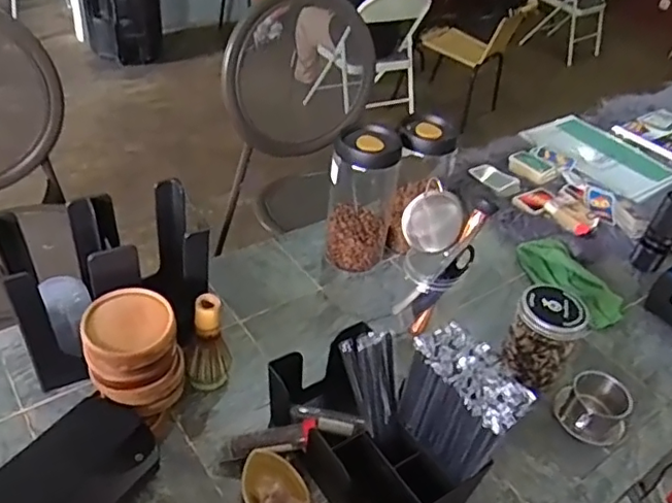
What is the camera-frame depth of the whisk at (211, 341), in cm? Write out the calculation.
Edges: (209, 292), (209, 391)
Physical span across the view ≈ 12.5 cm
Apparent span = 391 - 292 = 99 px
Focal length ≈ 590 px
Depth = focal length * physical span / apparent span = 590 * 12.5 / 99 = 74.5 cm
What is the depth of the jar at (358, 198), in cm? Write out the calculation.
Edges: (370, 123), (350, 272)
Physical span across the view ≈ 24.3 cm
Apparent span = sqrt((370 - 350)^2 + (272 - 123)^2) = 150 px
Depth = focal length * physical span / apparent span = 590 * 24.3 / 150 = 95.6 cm
